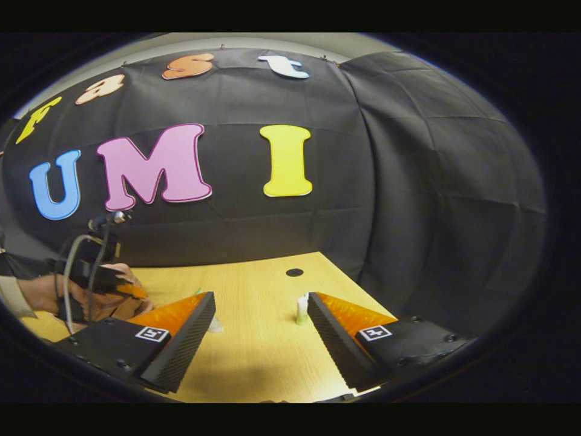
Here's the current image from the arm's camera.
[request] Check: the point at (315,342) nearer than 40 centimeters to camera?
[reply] Yes
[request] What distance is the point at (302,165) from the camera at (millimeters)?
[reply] 549 millimeters
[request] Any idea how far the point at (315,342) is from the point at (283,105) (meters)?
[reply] 0.695 meters
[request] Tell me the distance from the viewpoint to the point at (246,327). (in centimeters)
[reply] 31.4 centimeters
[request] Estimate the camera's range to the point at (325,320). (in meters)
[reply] 0.098 meters
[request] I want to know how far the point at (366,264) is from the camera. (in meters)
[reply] 0.793 meters
